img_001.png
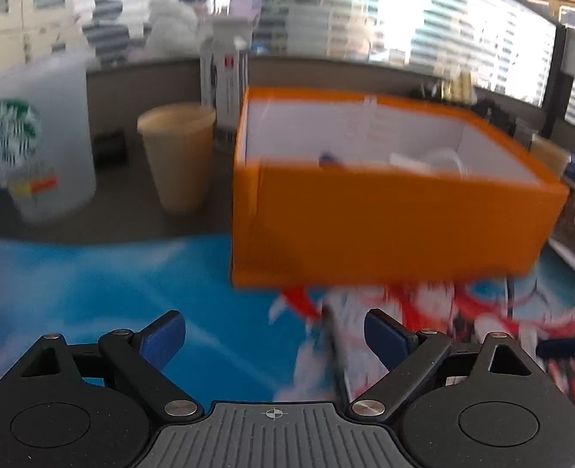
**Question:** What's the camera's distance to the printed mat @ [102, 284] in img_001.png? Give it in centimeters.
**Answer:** Looks like 22.4cm.

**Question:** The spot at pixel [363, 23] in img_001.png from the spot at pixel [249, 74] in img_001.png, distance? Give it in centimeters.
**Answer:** About 19.3cm.

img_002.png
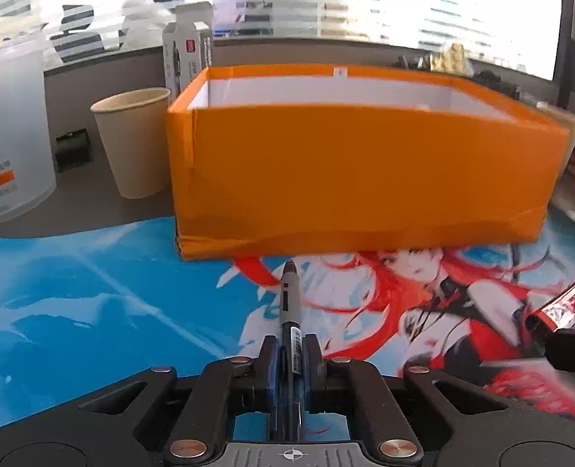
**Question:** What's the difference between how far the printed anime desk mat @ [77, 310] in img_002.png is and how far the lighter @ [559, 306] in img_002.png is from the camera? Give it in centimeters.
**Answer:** Estimated 6.0cm.

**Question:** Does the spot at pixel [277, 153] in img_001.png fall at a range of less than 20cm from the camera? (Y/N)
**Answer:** N

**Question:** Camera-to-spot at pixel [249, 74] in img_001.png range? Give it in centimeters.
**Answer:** The spot at pixel [249, 74] in img_001.png sits about 42.3cm away.

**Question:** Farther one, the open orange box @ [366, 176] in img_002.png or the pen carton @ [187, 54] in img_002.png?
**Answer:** The pen carton is the more distant one.

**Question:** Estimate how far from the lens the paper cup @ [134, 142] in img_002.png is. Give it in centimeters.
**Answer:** It's about 28.6cm away.

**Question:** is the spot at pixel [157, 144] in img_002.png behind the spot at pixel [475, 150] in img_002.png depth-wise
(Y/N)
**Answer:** Y

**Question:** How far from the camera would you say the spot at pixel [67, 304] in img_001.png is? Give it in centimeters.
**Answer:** About 20.3cm.

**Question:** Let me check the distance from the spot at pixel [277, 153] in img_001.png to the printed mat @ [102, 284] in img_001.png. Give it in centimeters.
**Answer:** Just about 24.1cm.

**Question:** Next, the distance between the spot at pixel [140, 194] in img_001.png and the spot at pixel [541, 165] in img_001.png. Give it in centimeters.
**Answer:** Approximately 42.8cm.

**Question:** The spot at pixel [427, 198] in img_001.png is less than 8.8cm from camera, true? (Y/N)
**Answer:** N

